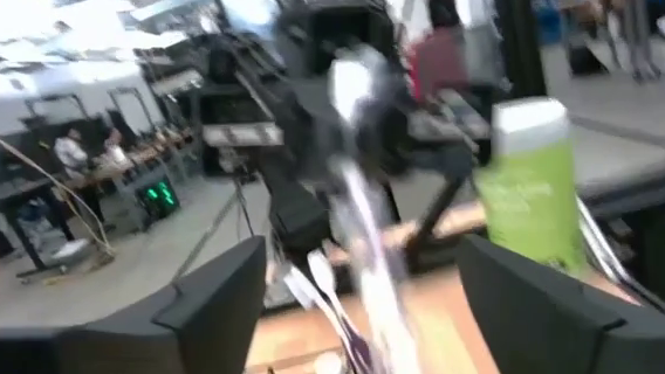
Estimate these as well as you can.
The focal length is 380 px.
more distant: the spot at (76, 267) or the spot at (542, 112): spot at (76, 267)
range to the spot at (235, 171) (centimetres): 24.9
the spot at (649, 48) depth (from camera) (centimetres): 365.4
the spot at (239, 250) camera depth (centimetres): 9.3
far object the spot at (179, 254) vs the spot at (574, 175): spot at (179, 254)
